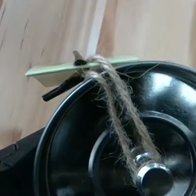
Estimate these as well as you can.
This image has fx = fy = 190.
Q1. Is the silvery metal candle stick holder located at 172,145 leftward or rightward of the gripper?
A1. right

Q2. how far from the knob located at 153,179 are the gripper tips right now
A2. 49 millimeters

